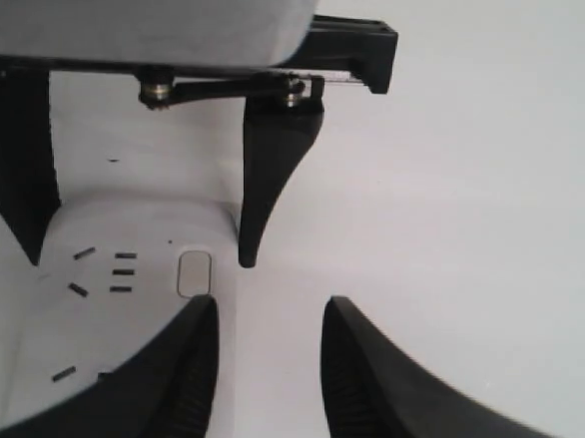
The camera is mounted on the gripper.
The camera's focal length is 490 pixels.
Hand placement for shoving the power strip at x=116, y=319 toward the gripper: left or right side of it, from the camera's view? left
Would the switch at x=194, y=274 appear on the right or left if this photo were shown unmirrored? left
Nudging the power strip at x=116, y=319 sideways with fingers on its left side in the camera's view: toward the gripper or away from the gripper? toward the gripper
